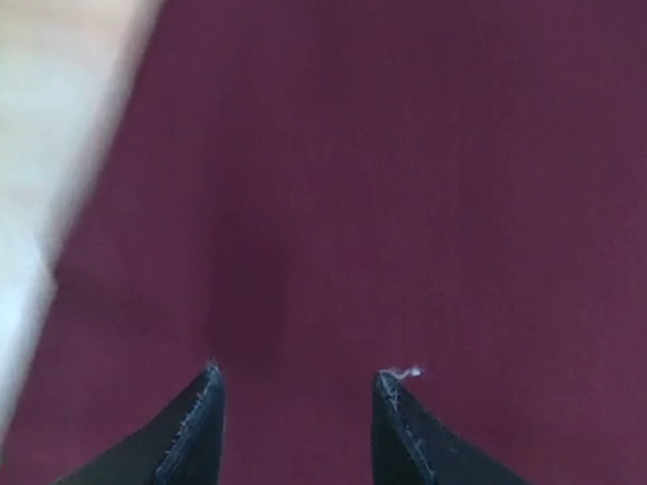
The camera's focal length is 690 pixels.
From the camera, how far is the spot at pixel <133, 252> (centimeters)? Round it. 20 cm.
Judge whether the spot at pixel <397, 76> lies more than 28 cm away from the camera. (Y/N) N.
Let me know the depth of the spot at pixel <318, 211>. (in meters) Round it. 0.21 m.
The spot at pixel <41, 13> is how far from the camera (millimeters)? 194 mm.
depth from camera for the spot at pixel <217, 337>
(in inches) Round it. 8 in.
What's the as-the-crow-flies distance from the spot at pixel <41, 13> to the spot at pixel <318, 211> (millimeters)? 95 mm.
